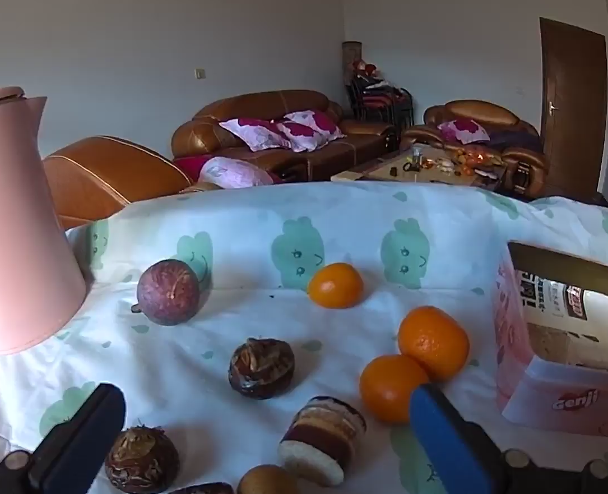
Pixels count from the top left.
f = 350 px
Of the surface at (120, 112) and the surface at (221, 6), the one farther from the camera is the surface at (221, 6).
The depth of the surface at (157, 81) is 2.22 meters.
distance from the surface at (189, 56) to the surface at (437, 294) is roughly 2.84 meters
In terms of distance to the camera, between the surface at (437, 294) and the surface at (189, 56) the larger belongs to the surface at (189, 56).
